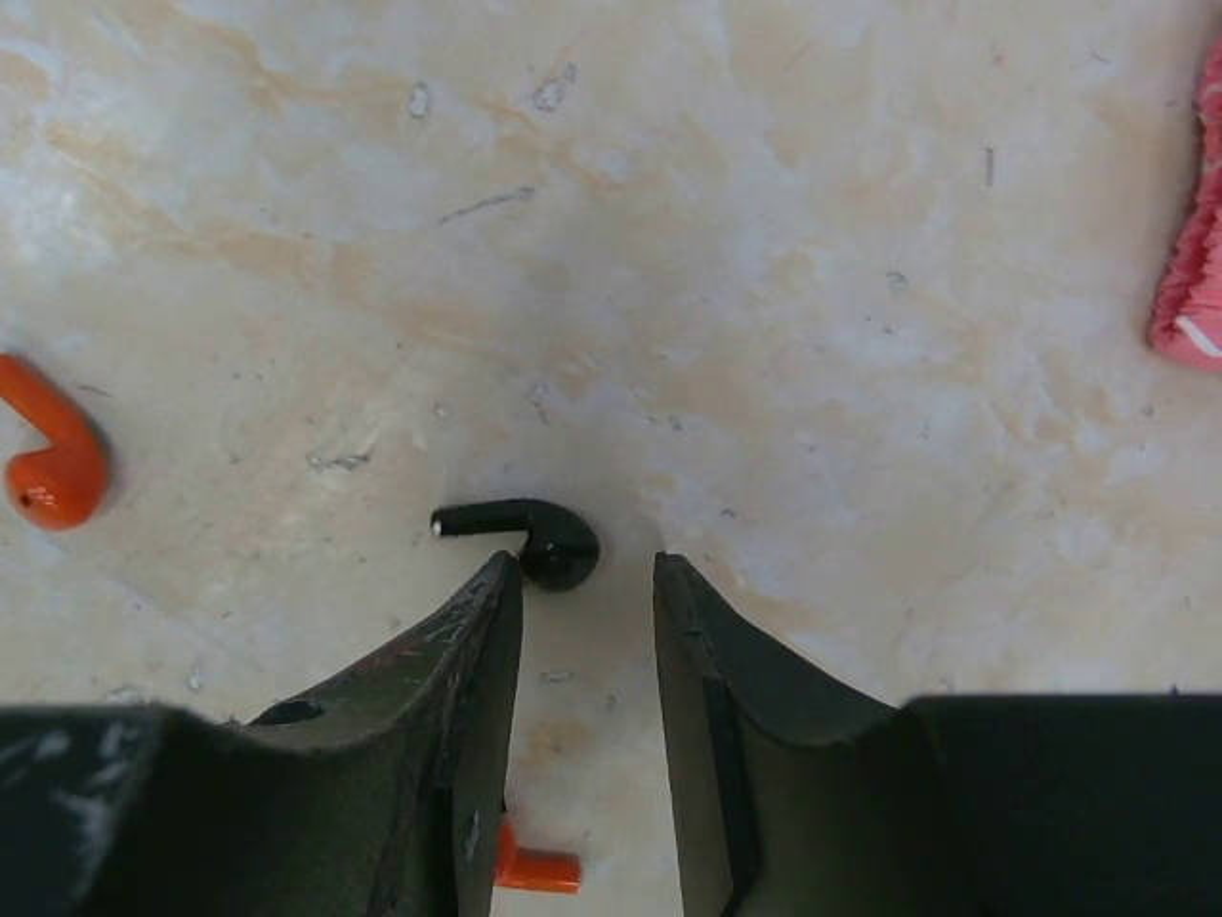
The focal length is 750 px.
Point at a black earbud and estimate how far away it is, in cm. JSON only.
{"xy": [560, 543], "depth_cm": 14.9}
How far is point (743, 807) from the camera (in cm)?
6.5
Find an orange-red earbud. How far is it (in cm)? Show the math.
Location: (48, 465)
Endpoints: (53, 384), (60, 529)
Size in pixels = sqrt((60 - 53)**2 + (529 - 384)**2) = 145 px
Physical size ~ 2.6 cm
Distance = focal length * physical size / size in pixels = 750 * 2.6 / 145 = 13.4 cm
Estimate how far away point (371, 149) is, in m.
0.14
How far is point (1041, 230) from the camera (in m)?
0.16
